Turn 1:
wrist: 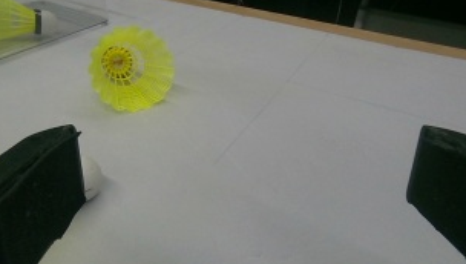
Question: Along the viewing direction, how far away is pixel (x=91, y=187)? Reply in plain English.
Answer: Looks like 7 inches.

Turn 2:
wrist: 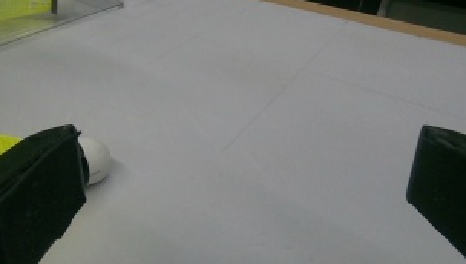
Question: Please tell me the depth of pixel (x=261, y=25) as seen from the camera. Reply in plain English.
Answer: It's about 15 inches away.

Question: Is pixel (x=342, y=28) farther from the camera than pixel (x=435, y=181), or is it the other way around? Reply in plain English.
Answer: Pixel (x=342, y=28) is more distant.

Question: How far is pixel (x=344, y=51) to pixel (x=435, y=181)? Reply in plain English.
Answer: ~11 inches

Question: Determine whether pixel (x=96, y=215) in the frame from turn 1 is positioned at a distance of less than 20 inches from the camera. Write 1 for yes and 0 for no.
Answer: 1

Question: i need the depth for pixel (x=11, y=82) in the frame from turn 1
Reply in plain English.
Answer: Looks like 11 inches.

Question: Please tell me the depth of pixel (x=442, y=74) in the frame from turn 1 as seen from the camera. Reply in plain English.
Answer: Maybe 13 inches.

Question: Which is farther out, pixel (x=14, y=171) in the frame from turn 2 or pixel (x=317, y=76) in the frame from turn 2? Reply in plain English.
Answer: Pixel (x=317, y=76) in the frame from turn 2 is deeper.

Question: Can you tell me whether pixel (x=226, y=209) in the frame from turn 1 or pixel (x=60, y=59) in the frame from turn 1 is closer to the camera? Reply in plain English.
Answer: pixel (x=226, y=209) in the frame from turn 1

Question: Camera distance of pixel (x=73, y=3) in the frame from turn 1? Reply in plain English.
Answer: It's 14 inches away.

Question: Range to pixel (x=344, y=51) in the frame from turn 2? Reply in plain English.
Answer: I'd estimate 13 inches.

